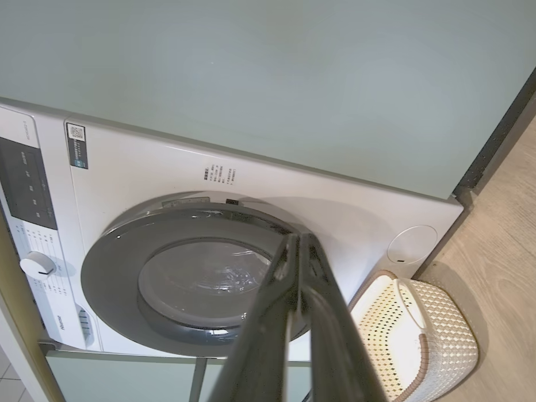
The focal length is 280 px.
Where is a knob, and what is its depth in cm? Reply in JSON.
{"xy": [37, 266], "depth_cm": 48.5}
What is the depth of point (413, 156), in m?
0.478
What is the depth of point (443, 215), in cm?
56.6
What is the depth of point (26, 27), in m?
0.306
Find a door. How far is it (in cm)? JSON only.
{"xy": [107, 275], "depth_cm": 51.3}
